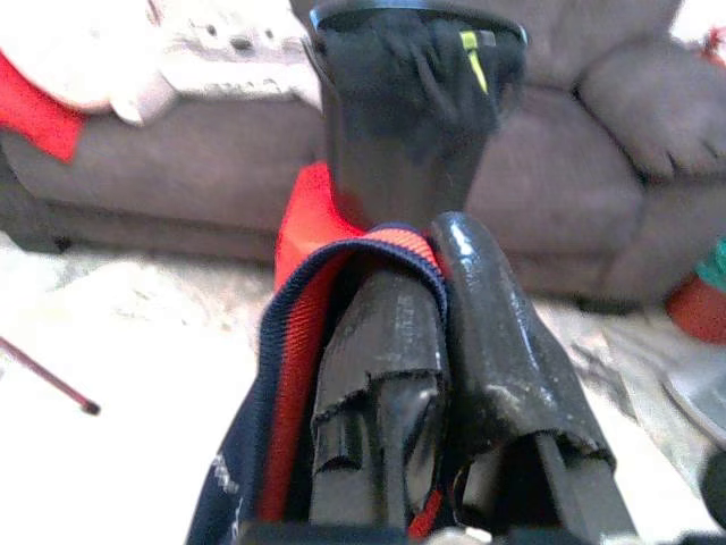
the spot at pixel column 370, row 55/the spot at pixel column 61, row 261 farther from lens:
The spot at pixel column 61, row 261
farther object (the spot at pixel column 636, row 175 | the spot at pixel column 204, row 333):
The spot at pixel column 204, row 333
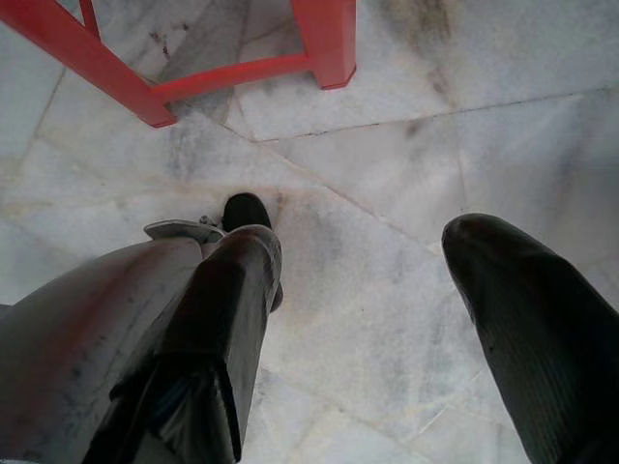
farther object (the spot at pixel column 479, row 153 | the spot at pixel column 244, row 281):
The spot at pixel column 479, row 153
